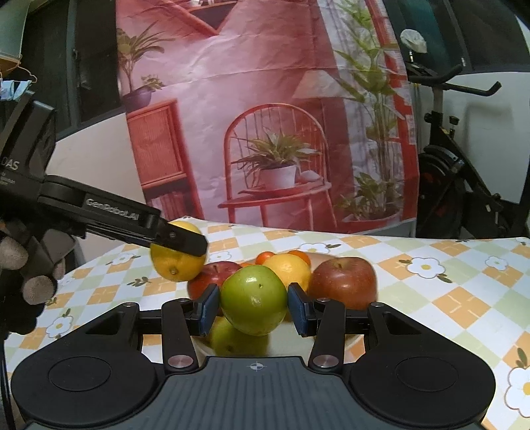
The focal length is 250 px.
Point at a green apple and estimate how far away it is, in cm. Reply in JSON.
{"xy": [252, 294], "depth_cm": 13.0}
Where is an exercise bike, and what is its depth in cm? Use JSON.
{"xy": [455, 199], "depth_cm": 86.2}
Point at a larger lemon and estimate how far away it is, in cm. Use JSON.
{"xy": [290, 268], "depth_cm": 23.7}
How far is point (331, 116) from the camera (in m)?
0.879
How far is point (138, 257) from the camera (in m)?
0.479
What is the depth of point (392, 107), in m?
0.887
